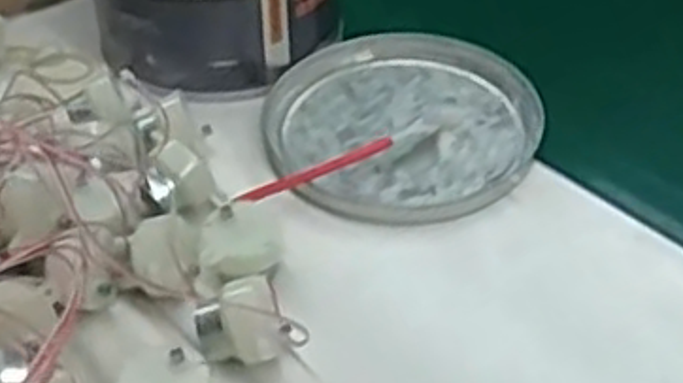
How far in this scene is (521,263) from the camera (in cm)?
44.6

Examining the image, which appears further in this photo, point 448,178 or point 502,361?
point 448,178

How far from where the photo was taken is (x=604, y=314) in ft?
1.40

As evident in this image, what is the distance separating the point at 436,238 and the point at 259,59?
0.447 ft

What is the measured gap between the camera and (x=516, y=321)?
425 mm

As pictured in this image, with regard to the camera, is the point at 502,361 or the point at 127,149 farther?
the point at 127,149

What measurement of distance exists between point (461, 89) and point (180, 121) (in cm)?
14.0

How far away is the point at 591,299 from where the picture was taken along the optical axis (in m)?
0.43

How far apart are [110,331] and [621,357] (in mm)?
198

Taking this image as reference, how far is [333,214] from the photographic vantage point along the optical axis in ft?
1.54

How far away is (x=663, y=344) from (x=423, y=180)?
0.428 ft

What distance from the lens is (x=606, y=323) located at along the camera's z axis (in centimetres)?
42.5

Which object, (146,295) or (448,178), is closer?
(146,295)

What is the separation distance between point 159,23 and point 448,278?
18.9 centimetres

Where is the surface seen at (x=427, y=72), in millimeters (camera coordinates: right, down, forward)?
(44, -61, 549)

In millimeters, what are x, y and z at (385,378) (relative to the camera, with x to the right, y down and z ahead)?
(17, 71, 410)

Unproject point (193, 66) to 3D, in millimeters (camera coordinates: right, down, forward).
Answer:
(-72, -61, 529)

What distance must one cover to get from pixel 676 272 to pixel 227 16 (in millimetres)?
235

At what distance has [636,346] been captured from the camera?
0.42m

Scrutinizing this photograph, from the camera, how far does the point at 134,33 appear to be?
521mm

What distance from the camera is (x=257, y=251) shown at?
16.84 inches
